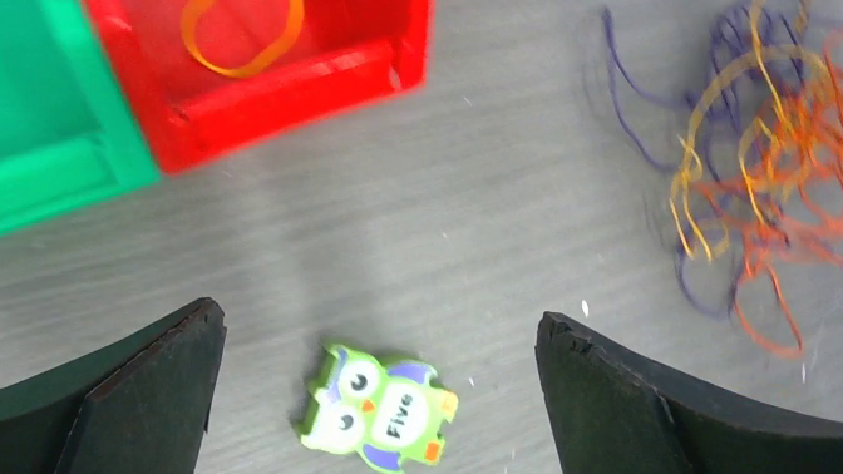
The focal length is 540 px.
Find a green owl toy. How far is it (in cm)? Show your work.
Position in the image: (380, 406)
Edges: (309, 386), (440, 430)
Size in pixels = √((440 − 309)² + (430 − 386)²) = 138 px
True size ≈ 6.7 cm
Depth = focal length × true size / size in pixels = 540 × 6.7 / 138 = 26.2 cm
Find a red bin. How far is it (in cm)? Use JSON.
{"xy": [355, 59], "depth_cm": 22.2}
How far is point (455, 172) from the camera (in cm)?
28.4
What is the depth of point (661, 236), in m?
0.327
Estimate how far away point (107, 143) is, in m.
0.191
